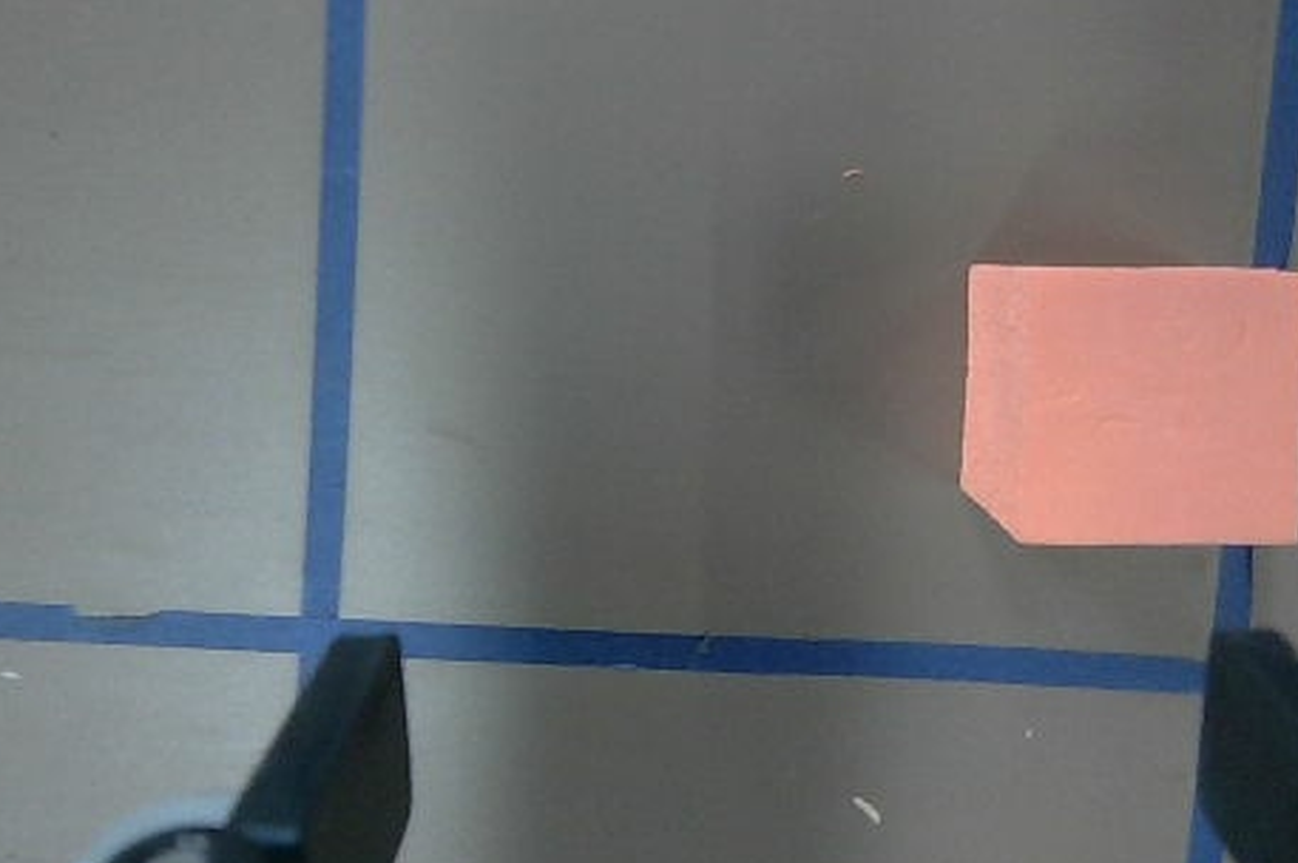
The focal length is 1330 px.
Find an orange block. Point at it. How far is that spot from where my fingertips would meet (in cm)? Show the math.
Where the fingertips would meet: at (800, 673), depth ≈ 15.9 cm
Orange block: at (1131, 396), depth ≈ 28.7 cm
Forward = object depth − fingertip depth = 28.7 − 15.9 = 12.8 cm
Right of the fingertips ≈ 8.1 cm
Down from the fingertips ≈ -2.9 cm
Total distance = √(forward² + right² + down²) = √(12.8² + 8.1² + (-2.9)²) = 15.4 cm
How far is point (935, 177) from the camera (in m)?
0.34
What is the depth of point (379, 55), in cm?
33.6
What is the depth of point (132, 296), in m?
0.34
